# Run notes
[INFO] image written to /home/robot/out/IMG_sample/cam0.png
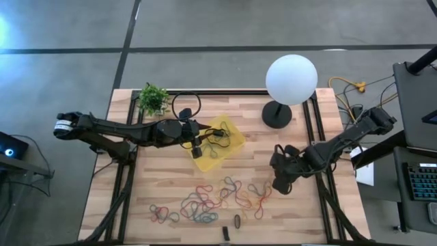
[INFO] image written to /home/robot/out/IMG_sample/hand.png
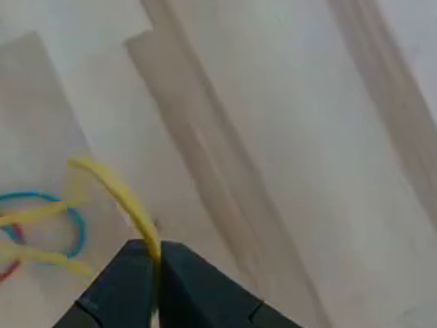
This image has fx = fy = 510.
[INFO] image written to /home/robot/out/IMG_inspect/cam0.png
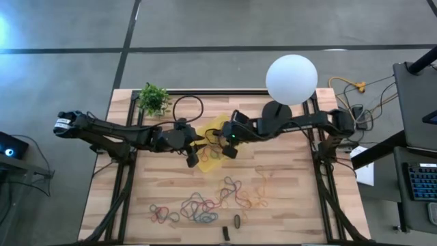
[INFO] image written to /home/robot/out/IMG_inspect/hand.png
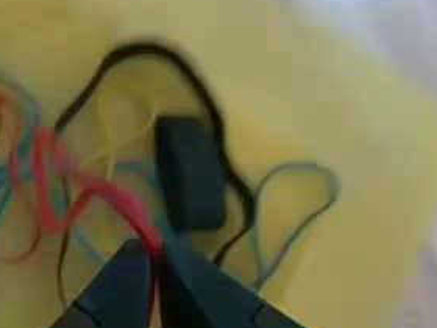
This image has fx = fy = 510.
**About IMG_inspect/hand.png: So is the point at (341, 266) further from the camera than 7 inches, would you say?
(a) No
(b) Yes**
(b)

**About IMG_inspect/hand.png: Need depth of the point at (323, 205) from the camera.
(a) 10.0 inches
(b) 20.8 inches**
(a)

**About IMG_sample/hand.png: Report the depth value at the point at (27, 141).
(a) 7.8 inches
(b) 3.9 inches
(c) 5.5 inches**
(a)

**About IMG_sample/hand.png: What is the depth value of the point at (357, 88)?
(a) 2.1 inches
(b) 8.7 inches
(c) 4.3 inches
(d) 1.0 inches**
(b)

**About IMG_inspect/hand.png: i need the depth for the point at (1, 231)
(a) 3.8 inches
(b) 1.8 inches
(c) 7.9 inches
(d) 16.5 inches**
(c)

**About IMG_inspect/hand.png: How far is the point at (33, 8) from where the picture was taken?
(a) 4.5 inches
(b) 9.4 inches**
(b)

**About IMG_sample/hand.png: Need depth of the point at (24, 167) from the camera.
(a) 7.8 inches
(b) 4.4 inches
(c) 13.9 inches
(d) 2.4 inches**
(a)

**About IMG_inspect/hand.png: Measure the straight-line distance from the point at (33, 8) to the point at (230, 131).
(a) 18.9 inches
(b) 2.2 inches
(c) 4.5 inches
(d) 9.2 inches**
(c)

